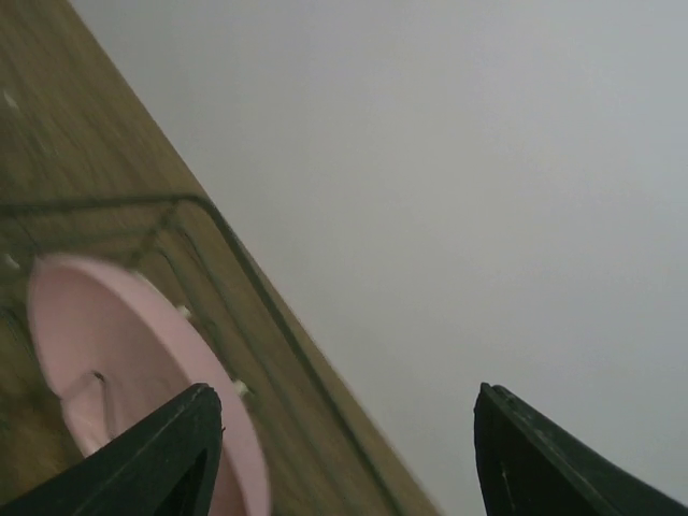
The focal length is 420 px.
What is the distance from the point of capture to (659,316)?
1.298 feet

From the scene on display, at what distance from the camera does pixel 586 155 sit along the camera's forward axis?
37.6 cm

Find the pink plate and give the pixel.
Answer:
(119,332)

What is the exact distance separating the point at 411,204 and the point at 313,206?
0.12m

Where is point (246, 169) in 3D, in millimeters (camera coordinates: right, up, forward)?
(-118, 110, 518)

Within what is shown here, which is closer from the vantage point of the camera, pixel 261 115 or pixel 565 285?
pixel 565 285

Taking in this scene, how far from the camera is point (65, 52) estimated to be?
494 millimetres

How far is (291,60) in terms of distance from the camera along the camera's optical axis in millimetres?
452

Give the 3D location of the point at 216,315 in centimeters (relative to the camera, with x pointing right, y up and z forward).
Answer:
(-13.5, -6.2, 45.1)

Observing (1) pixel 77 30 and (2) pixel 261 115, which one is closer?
(2) pixel 261 115

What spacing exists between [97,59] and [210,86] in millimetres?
163

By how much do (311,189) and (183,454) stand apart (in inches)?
17.11

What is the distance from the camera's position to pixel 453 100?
404 mm

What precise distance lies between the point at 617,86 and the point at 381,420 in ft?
1.50

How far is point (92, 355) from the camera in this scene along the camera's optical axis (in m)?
0.26

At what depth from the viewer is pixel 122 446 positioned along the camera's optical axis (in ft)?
0.21

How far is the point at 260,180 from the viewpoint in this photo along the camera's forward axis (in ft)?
1.69

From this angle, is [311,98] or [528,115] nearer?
[528,115]
